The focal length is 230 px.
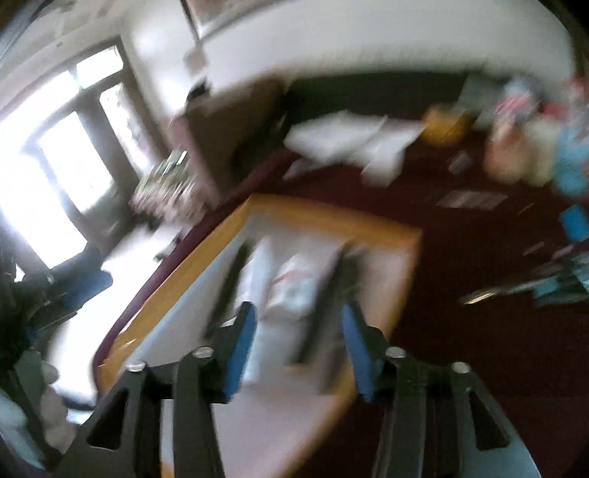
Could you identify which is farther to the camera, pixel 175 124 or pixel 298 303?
pixel 175 124

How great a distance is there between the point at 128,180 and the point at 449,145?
2.989 m

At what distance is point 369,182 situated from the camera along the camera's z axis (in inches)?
13.11

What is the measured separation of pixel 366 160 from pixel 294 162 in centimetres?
14.1

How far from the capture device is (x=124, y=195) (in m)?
2.209

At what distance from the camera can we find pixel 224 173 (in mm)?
1327

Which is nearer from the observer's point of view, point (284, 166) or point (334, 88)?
point (284, 166)

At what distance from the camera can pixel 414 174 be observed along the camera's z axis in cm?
32.0

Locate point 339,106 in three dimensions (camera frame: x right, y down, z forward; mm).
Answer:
(288, -856, 1308)

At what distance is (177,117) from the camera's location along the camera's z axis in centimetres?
102.0

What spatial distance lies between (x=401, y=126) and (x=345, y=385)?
0.533 meters

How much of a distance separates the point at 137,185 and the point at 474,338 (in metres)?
3.082

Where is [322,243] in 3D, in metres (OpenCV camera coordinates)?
(0.032, 0.005, 0.262)

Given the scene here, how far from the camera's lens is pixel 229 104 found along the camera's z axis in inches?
46.67

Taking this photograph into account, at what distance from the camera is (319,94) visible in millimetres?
1345

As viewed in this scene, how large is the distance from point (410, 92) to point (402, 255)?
52.54 inches

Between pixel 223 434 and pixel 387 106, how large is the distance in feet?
5.001

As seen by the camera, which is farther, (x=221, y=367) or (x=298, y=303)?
(x=298, y=303)

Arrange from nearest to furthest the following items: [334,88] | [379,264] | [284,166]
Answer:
[379,264]
[284,166]
[334,88]

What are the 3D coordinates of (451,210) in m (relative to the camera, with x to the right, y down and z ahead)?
(0.198, -0.039, 0.247)

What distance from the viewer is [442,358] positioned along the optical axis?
0.139 metres

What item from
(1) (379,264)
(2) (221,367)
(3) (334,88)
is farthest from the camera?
(3) (334,88)

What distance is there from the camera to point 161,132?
249.6cm
